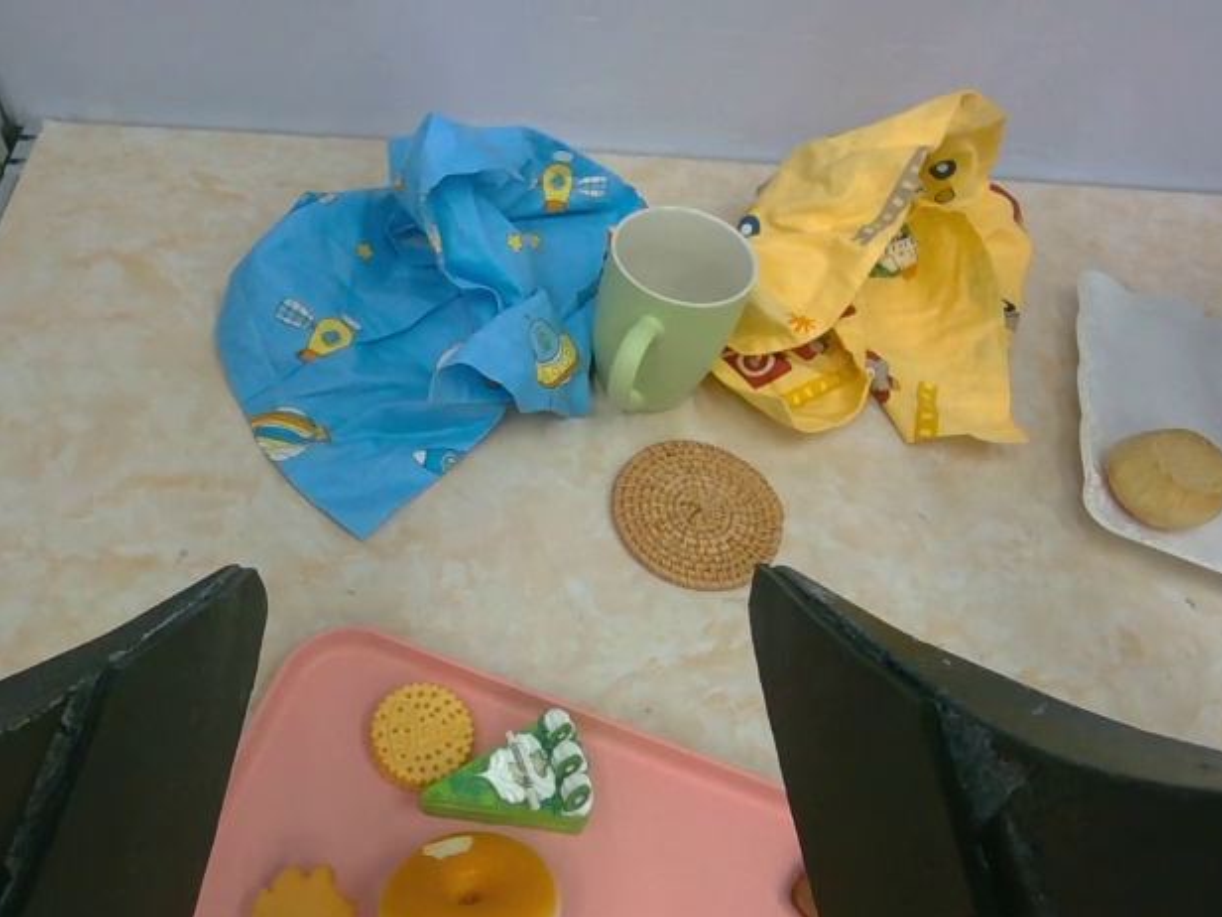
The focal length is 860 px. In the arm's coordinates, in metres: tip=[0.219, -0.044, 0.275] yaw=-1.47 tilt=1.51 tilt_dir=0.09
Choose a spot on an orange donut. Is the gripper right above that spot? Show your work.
Orange donut: pixel (469, 902)
Where the gripper would land: (447, 878)
Error right in the picture: about 0.008 m
Error up in the picture: about -0.009 m
Picture right, in the arm's axes = (cos(yaw), sin(yaw)) = (cos(-1.47), sin(-1.47)) = (0.101, -0.995)
Picture up, in the arm's axes = (-sin(yaw), cos(yaw)) = (0.995, 0.101)
Move = error right * picture right + error up * picture up = 0.008 * (0.101, -0.995) + (-0.009) * (0.995, 0.101) = (-0.008, -0.009) m
Target = tip + move = (0.219, -0.044) + (-0.008, -0.009) = (0.211, -0.053) m
Length of the move = sqrt((-0.008)^2 + (-0.009)^2) = 0.012 m
Lined up (within 0.02 m)? 0.012 < 0.02, so yes
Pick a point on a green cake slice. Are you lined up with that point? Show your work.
Green cake slice: pixel (522, 788)
Where the gripper would land: (447, 878)
Error right in the picture: about 0.030 m
Error up in the picture: about 0.035 m
Picture right, in the arm's axes = (cos(yaw), sin(yaw)) = (cos(-1.47), sin(-1.47)) = (0.101, -0.995)
Picture up, in the arm's axes = (-sin(yaw), cos(yaw)) = (0.995, 0.101)
Move = error right * picture right + error up * picture up = 0.030 * (0.101, -0.995) + 0.035 * (0.995, 0.101) = (0.038, -0.026) m
Target = tip + move = (0.219, -0.044) + (0.038, -0.026) = (0.257, -0.070) m
Length of the move = sqrt(0.038^2 + (-0.026)^2) = 0.046 m
Lined up (within 0.02 m)? 0.046 >= 0.02, so no
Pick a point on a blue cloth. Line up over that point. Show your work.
Blue cloth: pixel (405, 326)
Where the gripper would land: (447, 878)
Error right in the picture: about -0.037 m
Error up in the picture: about 0.317 m
Picture right, in the arm's axes = (cos(yaw), sin(yaw)) = (cos(-1.47), sin(-1.47)) = (0.101, -0.995)
Picture up, in the arm's axes = (-sin(yaw), cos(yaw)) = (0.995, 0.101)
Move = error right * picture right + error up * picture up = -0.037 * (0.101, -0.995) + 0.317 * (0.995, 0.101) = (0.312, 0.069) m
Target = tip + move = (0.219, -0.044) + (0.312, 0.069) = (0.531, 0.025) m
Length of the move = sqrt(0.312^2 + 0.069^2) = 0.320 m
Lined up to begin with (within 0.02 m)? 0.320 >= 0.02, so no
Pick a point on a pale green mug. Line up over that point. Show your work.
Pale green mug: pixel (661, 346)
Where the gripper would land: (447, 878)
Error right in the picture: about 0.105 m
Error up in the picture: about 0.263 m
Picture right, in the arm's axes = (cos(yaw), sin(yaw)) = (cos(-1.47), sin(-1.47)) = (0.101, -0.995)
Picture up, in the arm's axes = (-sin(yaw), cos(yaw)) = (0.995, 0.101)
Move = error right * picture right + error up * picture up = 0.105 * (0.101, -0.995) + 0.263 * (0.995, 0.101) = (0.272, -0.078) m
Target = tip + move = (0.219, -0.044) + (0.272, -0.078) = (0.491, -0.122) m
Length of the move = sqrt(0.272^2 + (-0.078)^2) = 0.283 m
Lined up to begin with (within 0.02 m)? 0.283 >= 0.02, so no
